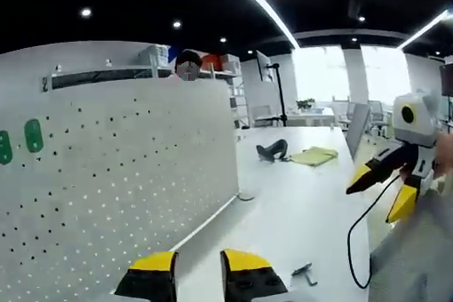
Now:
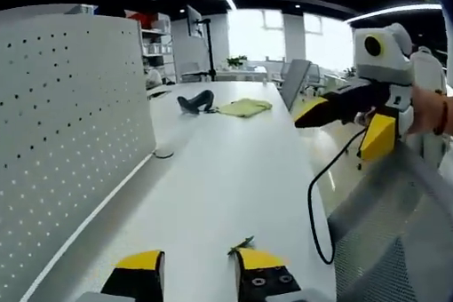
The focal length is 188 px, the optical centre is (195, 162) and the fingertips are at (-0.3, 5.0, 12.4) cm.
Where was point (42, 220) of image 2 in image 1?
[123, 240]
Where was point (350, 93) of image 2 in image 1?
[388, 158]
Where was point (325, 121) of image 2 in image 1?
[369, 185]
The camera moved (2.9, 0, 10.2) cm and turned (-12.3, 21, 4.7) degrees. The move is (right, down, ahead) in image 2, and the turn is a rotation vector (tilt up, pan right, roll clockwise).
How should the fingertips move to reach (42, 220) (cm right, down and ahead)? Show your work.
In image 1: (123, 240)
Lens distortion: too large to triangulate
Depth ≈ 20.9 cm
Right of the camera ≈ -23.9 cm
Down from the camera ≈ 9.0 cm
From the fingertips = (right, down, depth) − fingertips = (-23.9, 9.0, 20.9) − (-0.3, 5.0, 12.4) = (-23.6, 4.0, 8.5) cm
Between the fingers? no
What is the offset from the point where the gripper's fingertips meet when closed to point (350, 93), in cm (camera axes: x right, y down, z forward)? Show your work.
In image 1: (388, 158)
Lens distortion: too large to triangulate
Depth ≈ 14.3 cm
Right of the camera ≈ 17.0 cm
Down from the camera ≈ -7.6 cm
From the fingertips = (right, down, depth) − fingertips = (17.0, -7.6, 14.3) − (-0.3, 5.0, 12.4) = (17.3, -12.6, 1.9) cm
Between the fingers? no
